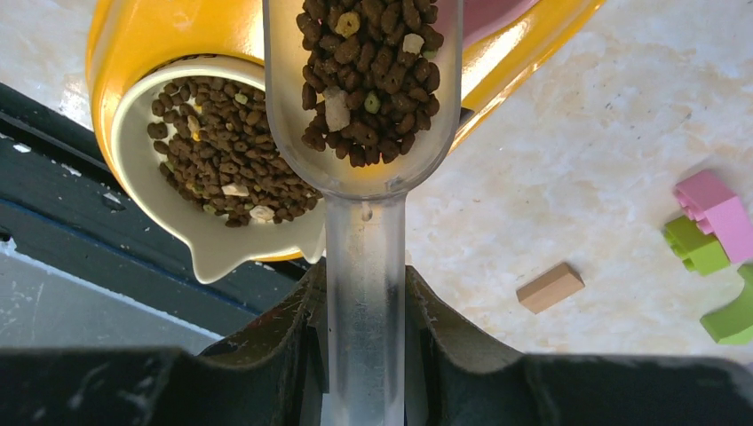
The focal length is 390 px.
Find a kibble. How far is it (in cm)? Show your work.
Pixel: (372, 42)
Edge pixels: (305, 83), (439, 83)
Size in the image = 439 - 305 = 134 px
Physical size ~ 3.7 cm
Distance = focal length * physical size / size in the image = 390 * 3.7 / 134 = 10.8 cm
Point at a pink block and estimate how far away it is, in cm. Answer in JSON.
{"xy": [709, 201], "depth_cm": 24.9}
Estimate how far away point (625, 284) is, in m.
0.332
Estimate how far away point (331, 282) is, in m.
0.113
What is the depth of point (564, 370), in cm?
3.2
